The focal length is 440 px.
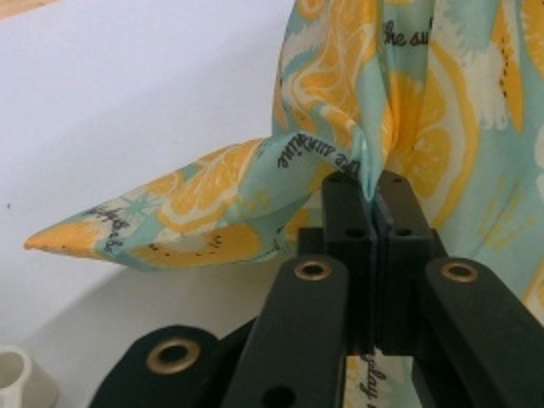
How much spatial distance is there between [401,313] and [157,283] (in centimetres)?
16.4

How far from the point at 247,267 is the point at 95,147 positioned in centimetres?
11.7

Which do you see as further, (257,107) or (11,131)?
(257,107)

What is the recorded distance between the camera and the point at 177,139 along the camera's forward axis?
28.3cm

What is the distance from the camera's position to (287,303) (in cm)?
7.0

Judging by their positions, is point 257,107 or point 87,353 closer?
point 87,353

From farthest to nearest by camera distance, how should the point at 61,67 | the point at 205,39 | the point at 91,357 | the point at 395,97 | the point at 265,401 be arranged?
the point at 205,39
the point at 61,67
the point at 91,357
the point at 395,97
the point at 265,401

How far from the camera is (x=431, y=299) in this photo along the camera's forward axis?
0.235ft

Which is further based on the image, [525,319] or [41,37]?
[41,37]

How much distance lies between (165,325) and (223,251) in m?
0.063

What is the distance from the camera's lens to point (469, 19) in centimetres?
13.2

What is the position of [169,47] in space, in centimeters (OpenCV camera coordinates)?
(-7.4, -11.5, 33.4)

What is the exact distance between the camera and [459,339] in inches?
2.35

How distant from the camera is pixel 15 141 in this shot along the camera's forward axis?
26.6 centimetres

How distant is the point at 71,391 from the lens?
193 millimetres

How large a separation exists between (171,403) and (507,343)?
1.78 inches

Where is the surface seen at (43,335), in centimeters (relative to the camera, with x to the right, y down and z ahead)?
(-10.0, 5.8, 20.5)

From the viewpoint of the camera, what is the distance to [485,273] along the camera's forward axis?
7.3 centimetres

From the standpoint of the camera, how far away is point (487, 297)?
0.066 m

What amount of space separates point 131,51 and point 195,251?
8.25 inches

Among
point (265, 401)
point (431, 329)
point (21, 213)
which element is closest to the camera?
point (265, 401)

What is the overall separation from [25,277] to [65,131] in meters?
0.095

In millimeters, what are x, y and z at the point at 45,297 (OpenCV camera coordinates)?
(-104, 43, 215)
